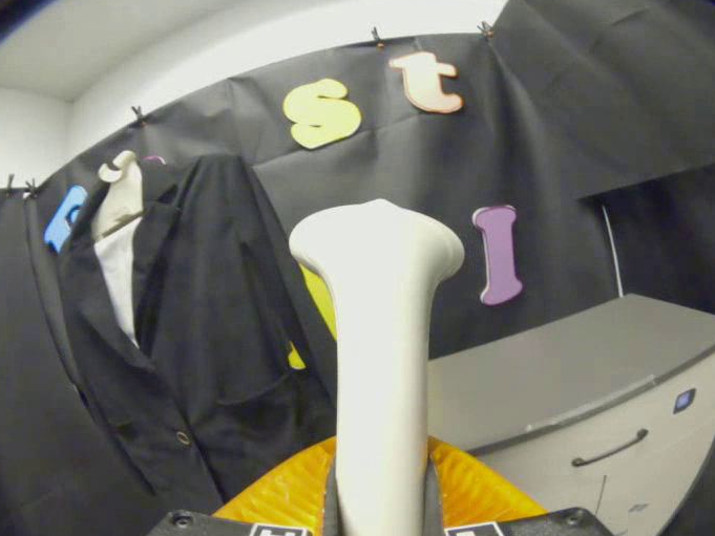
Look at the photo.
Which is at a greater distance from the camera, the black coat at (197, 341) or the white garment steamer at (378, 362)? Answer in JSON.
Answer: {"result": "black coat"}
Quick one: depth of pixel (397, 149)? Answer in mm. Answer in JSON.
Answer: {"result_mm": 828}
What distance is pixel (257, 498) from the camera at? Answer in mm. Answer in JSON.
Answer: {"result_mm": 78}
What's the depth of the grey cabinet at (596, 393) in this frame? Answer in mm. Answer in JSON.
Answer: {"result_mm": 287}
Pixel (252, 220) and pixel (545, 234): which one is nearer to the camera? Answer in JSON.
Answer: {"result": "pixel (252, 220)"}
